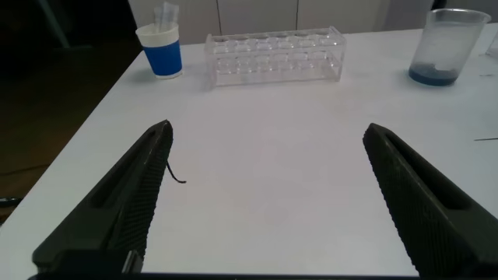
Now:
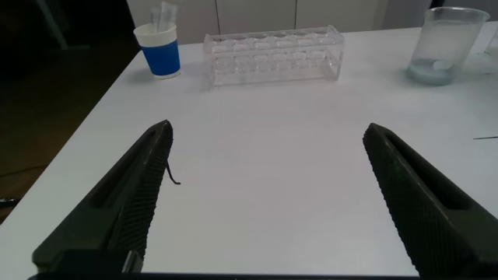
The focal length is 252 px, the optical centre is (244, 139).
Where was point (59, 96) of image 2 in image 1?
[61, 95]
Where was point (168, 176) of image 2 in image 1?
[170, 175]
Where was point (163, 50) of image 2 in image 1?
[164, 50]
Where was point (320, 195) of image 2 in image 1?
[321, 195]
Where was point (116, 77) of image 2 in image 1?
[118, 77]
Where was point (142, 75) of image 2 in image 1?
[144, 75]
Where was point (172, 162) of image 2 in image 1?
[173, 161]
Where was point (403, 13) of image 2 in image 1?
[405, 14]
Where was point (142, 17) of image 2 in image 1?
[145, 17]
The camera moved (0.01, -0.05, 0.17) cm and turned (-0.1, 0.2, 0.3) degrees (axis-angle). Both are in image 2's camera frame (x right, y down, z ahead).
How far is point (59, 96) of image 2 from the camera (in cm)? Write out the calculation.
In image 1: (61, 95)
Lens distortion: small
With the camera's turn undone = (61, 95) rotated by (0.1, -0.2, -0.3) degrees = (59, 95)
Shift in y = 95 - 96 = -1 px, too small to triangulate
Depth ≈ 214.1 cm
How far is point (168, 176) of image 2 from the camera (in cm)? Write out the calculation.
In image 1: (170, 175)
Lens distortion: small
With the camera's turn undone = (170, 175) rotated by (0.1, -0.2, -0.3) degrees = (169, 175)
Shift in x = 169 - 168 = 1 px, too small to triangulate
Depth ≈ 30.5 cm
